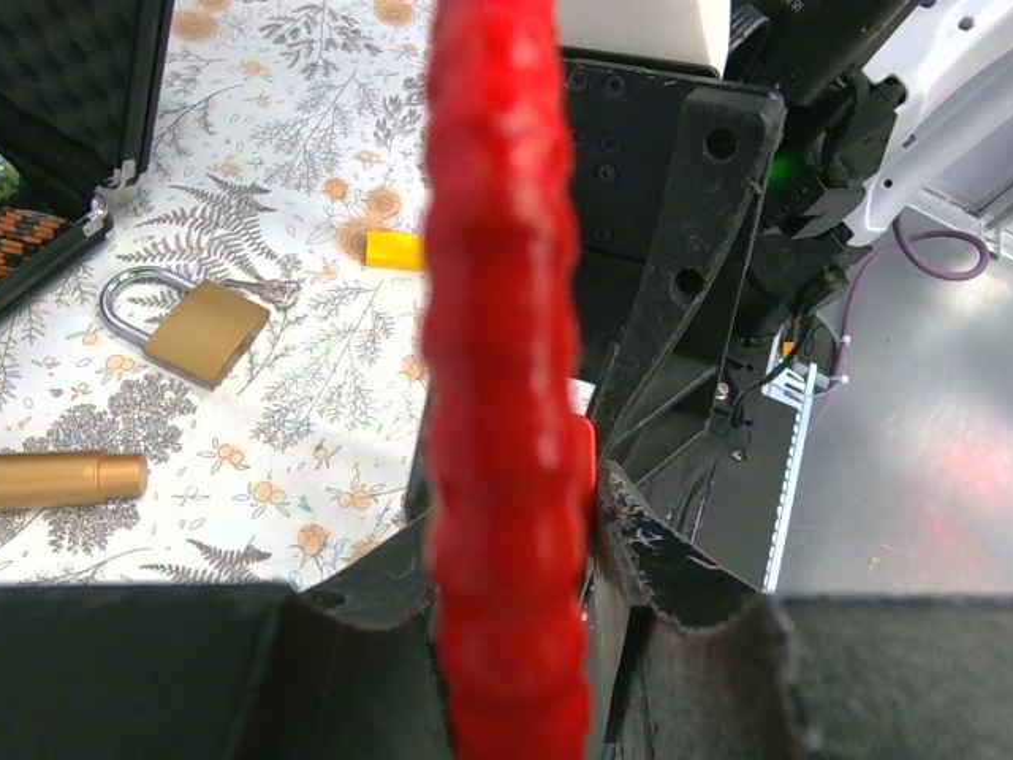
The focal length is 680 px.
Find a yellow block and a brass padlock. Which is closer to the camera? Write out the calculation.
Yellow block: pixel (394, 252), depth ≈ 52.5 cm
Brass padlock: pixel (198, 341), depth ≈ 44.8 cm
Depths: 44.8 < 52.5
Closer to the camera: brass padlock
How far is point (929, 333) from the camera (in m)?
0.66
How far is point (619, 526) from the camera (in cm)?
10.1
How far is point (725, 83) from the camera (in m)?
0.16
